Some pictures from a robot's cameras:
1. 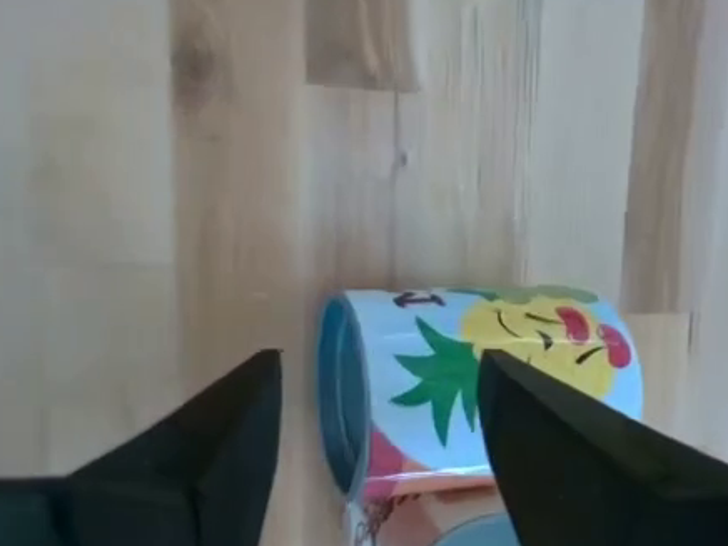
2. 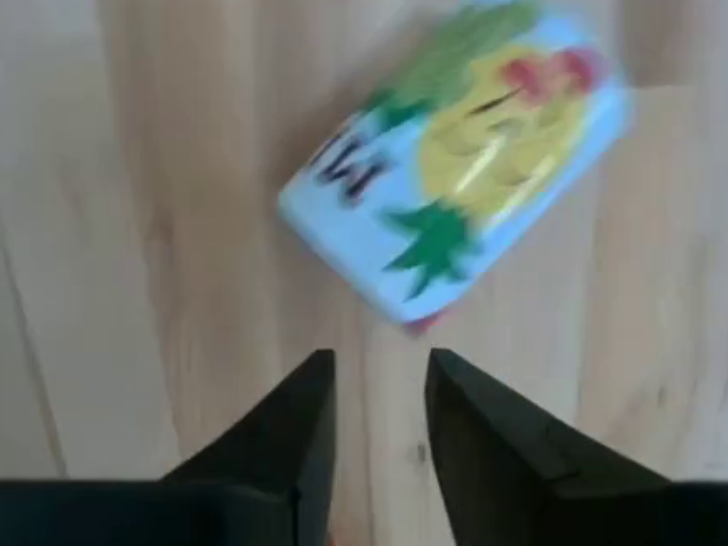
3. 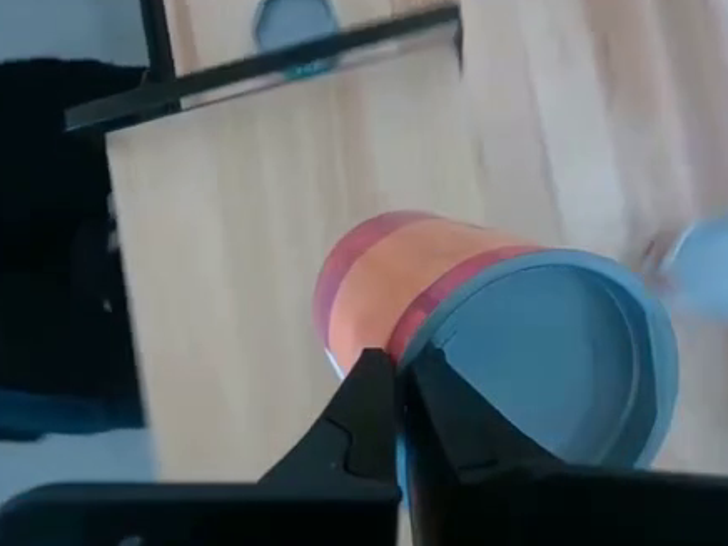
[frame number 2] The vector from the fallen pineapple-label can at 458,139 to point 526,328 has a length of 4.5 inches.
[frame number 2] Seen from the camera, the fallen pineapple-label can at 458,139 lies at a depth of 5.6 inches.
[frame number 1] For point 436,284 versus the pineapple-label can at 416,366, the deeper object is point 436,284.
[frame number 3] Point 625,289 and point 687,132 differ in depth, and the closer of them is point 625,289.
